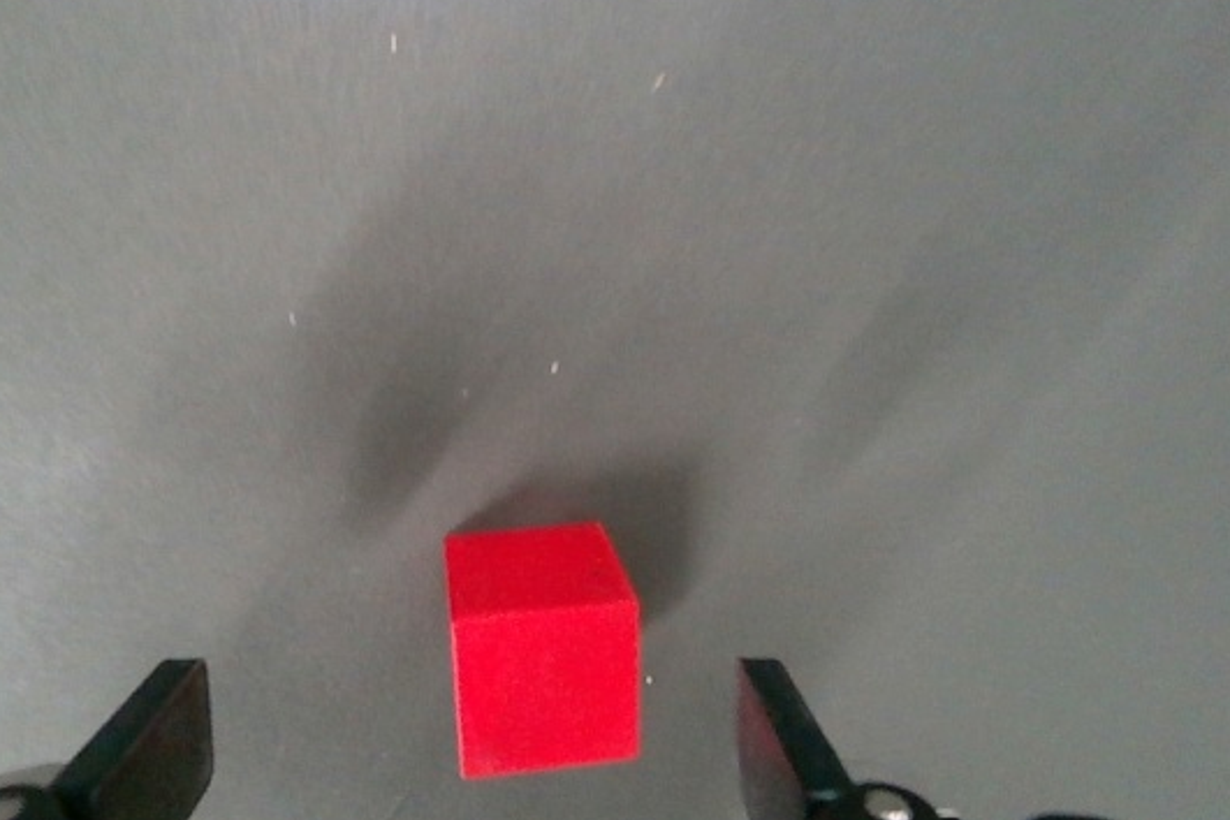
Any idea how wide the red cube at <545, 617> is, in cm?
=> 3.4 centimetres
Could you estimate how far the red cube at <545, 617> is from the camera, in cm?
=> 16.3 centimetres
